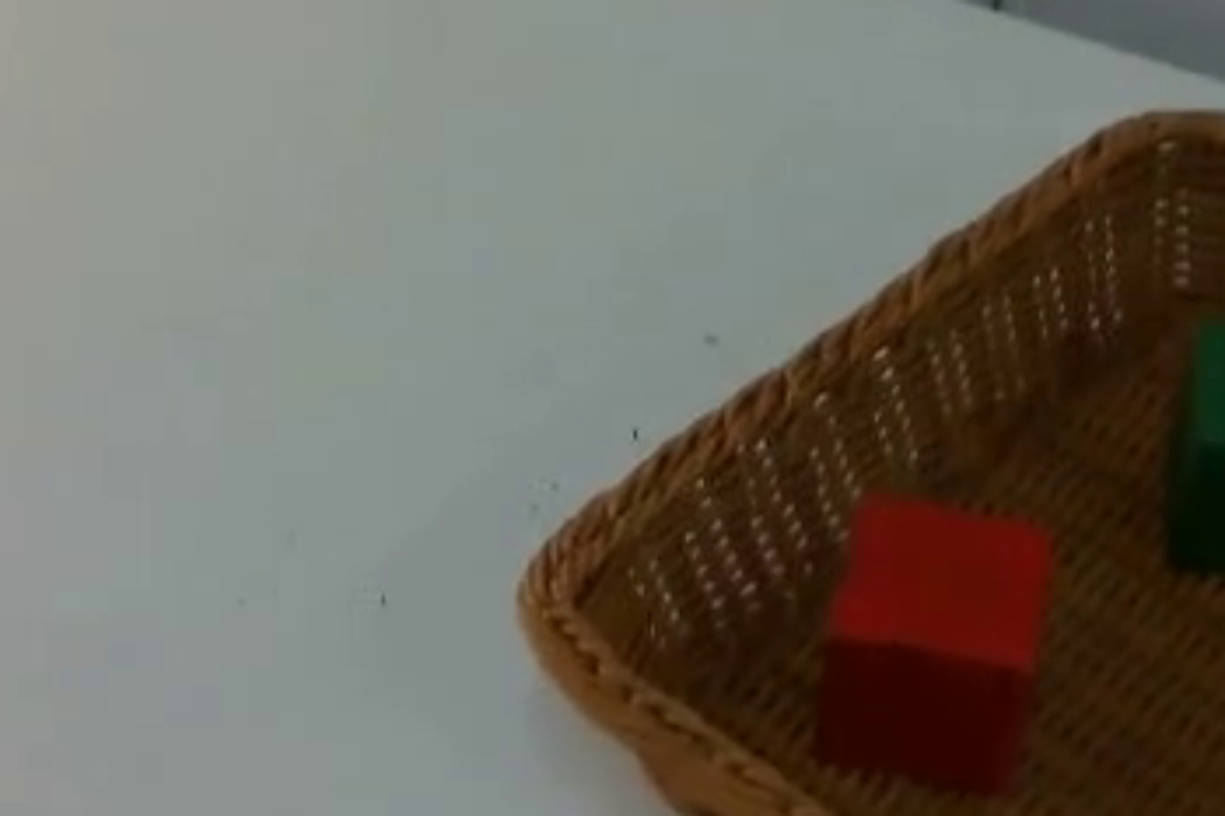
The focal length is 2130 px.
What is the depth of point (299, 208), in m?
0.706
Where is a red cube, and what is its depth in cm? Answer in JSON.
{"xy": [939, 607], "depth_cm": 50.5}
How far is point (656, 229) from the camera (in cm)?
70.2
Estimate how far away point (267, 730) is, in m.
0.556
